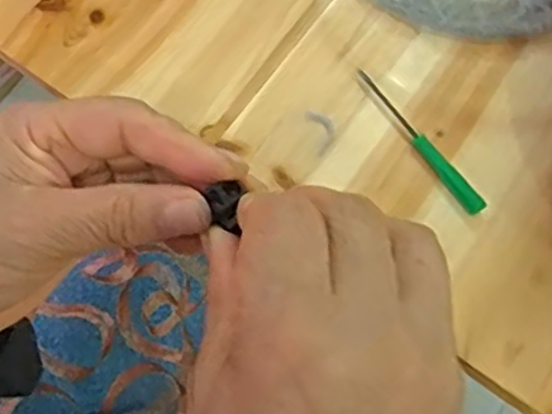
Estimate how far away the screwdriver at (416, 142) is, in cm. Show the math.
Opposite edges: (356, 74), (481, 213)
True size across the view ≈ 10.2 cm
Size in pixels = sqrt((481 - 356)^2 + (213 - 74)^2) = 187 px
Focal length ≈ 720 px
Distance = focal length * true size / size in pixels = 720 * 10.2 / 187 = 39.3 cm
